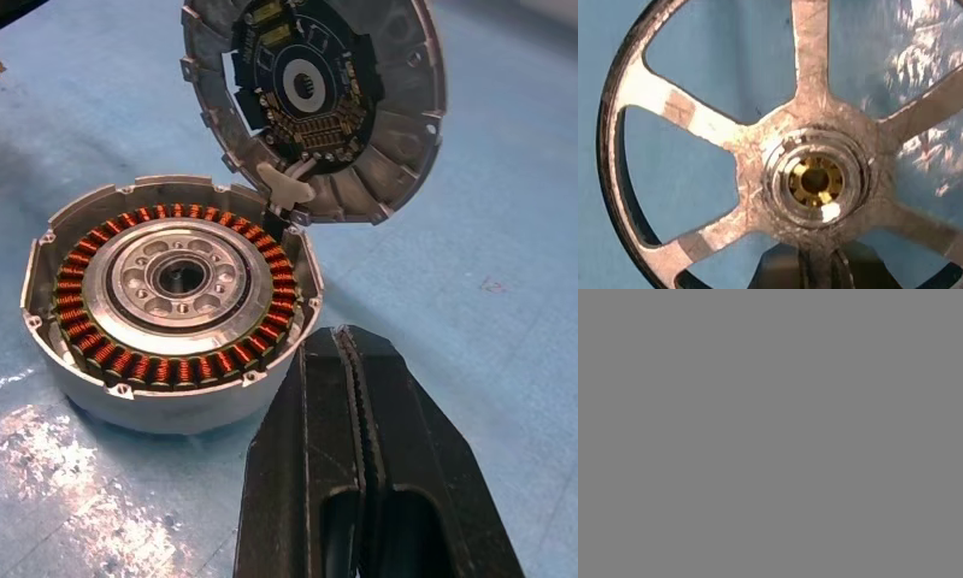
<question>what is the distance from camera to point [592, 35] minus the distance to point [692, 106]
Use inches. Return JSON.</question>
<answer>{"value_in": 4.6}</answer>
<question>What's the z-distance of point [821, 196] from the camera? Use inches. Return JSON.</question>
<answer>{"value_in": 3.7}</answer>
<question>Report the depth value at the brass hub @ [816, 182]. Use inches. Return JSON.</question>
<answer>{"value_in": 3.6}</answer>
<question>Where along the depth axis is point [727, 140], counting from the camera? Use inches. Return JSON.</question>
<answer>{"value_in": 3.7}</answer>
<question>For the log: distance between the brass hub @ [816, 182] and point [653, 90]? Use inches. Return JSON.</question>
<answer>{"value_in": 1.4}</answer>
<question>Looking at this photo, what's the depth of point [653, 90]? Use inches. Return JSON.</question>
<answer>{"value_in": 3.6}</answer>
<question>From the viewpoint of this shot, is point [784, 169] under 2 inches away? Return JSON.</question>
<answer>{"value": false}</answer>
